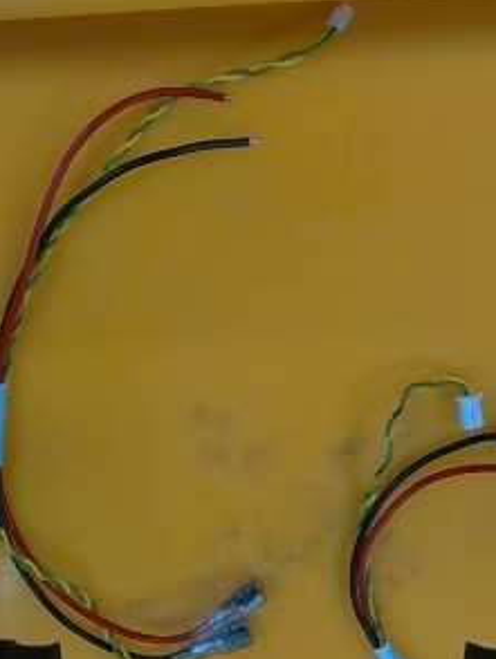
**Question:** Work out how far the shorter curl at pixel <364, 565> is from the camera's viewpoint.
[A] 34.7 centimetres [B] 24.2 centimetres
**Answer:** [B] 24.2 centimetres

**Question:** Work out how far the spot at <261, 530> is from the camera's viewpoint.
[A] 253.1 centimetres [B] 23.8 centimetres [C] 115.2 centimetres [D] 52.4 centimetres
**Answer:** [B] 23.8 centimetres

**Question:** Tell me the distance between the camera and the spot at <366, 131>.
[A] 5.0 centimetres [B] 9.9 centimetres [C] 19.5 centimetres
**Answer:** [C] 19.5 centimetres

